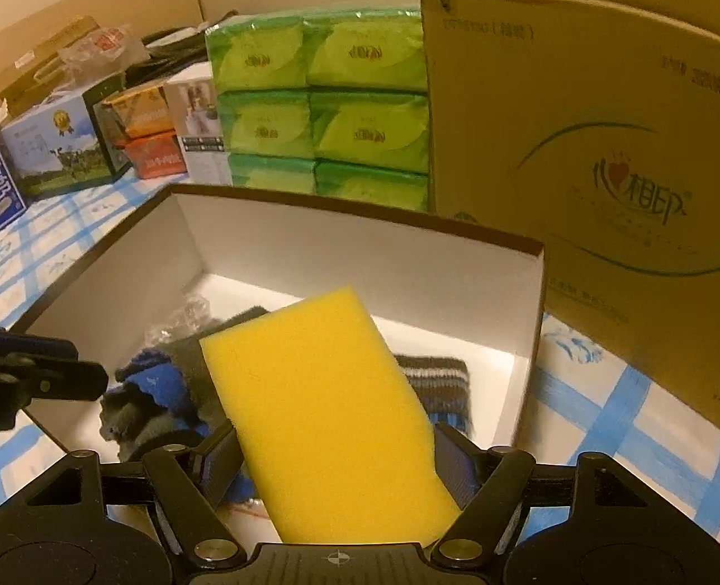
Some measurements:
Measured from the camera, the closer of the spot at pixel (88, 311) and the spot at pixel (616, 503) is the spot at pixel (616, 503).
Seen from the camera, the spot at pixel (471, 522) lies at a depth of 64 millimetres.
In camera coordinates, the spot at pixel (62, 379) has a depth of 148 millimetres.
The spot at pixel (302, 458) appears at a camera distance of 123 millimetres.
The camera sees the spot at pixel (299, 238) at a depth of 349 millimetres.
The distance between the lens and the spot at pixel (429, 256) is 304 millimetres.
